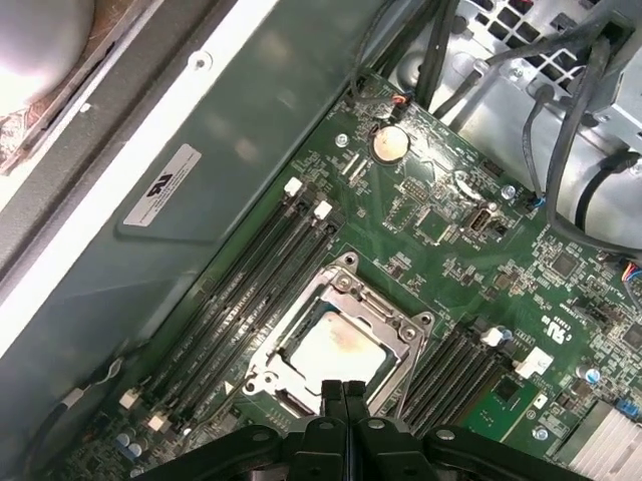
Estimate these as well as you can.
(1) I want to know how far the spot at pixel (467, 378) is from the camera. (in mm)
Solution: 225 mm
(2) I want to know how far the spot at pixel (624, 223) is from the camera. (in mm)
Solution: 241 mm
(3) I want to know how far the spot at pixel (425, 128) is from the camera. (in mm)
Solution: 231 mm
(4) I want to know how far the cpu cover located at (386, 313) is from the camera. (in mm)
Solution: 224 mm
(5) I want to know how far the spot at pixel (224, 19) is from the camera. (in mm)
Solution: 83 mm
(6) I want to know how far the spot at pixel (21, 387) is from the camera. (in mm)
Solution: 133 mm
